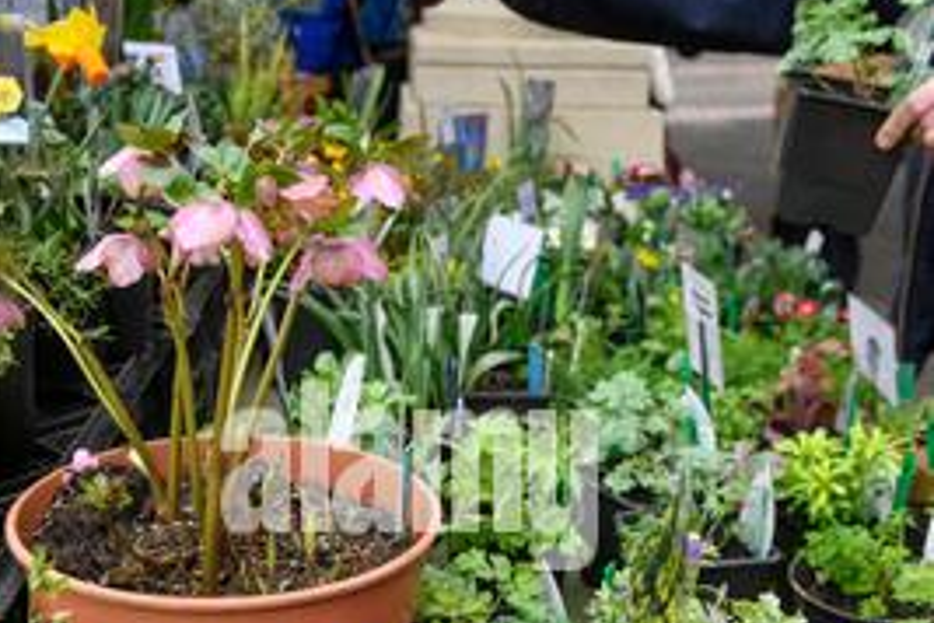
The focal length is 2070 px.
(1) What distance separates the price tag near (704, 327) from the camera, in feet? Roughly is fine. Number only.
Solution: 5
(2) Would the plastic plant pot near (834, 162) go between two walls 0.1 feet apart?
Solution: no
